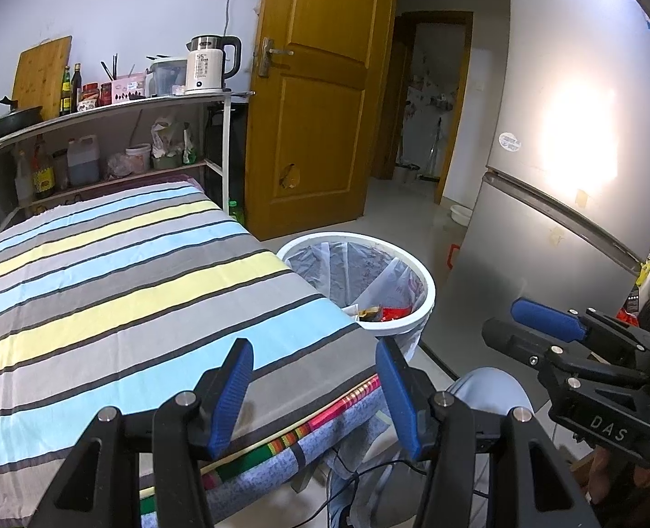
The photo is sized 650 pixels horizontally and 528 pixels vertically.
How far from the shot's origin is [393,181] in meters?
2.938

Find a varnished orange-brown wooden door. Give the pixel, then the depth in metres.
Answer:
(317, 108), 1.204 metres

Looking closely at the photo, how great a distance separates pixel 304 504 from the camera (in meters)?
0.445

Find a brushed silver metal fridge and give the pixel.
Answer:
(559, 213)

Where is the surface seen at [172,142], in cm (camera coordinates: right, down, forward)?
(-67.6, -55.0, 104.2)

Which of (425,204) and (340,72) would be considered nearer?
(340,72)

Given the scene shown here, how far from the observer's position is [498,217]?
597mm

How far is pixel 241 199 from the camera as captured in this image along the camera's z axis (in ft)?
4.135

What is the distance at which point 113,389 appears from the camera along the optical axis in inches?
5.83

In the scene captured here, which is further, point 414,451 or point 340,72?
point 340,72

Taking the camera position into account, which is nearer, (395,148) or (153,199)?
(153,199)

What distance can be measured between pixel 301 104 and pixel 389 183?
186.0cm

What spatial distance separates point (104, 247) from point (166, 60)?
0.993m

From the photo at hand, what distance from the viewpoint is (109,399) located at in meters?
0.140

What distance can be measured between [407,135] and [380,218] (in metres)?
1.667

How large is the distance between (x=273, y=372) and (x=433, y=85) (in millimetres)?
3800

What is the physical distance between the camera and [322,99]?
1.190 m

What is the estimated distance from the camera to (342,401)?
17.9 cm

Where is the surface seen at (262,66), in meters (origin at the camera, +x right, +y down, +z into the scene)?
(-0.244, -0.813, 0.925)
